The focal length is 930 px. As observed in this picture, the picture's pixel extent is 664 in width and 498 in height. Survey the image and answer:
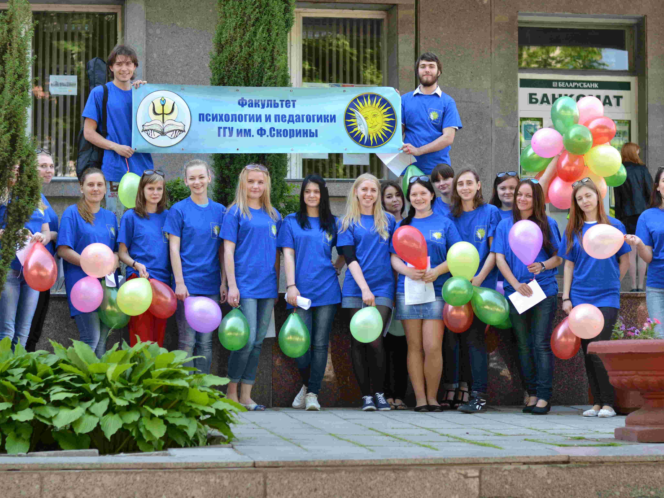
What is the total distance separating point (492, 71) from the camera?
12.9 metres

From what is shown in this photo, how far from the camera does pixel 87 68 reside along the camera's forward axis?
10130 mm

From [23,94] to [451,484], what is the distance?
4.26 m

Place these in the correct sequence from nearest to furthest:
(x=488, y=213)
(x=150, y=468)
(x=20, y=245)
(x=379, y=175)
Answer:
(x=150, y=468) < (x=20, y=245) < (x=488, y=213) < (x=379, y=175)

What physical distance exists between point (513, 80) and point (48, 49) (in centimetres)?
634

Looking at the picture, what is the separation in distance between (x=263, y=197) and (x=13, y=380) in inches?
139

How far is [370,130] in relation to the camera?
903cm

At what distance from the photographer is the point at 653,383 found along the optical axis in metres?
5.89

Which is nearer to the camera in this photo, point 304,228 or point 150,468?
point 150,468

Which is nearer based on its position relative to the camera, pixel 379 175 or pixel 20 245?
pixel 20 245

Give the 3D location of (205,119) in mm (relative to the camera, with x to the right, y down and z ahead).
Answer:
(-1204, -1239, 8935)

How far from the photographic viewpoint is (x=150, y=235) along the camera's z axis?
803 cm

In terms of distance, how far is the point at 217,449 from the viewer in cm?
524

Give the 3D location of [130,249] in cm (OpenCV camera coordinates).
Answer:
(-174, 1, 808)

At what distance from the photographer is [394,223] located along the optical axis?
850 cm

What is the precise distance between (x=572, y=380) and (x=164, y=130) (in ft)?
14.9

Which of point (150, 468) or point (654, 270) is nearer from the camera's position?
point (150, 468)

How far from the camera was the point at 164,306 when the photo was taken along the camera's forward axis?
7.69 meters

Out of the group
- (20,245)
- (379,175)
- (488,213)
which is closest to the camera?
(20,245)

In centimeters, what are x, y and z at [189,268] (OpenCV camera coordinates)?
(-123, 17, 807)

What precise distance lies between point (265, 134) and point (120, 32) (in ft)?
14.9

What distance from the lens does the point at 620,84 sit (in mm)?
13434

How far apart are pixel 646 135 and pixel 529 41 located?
2.12m
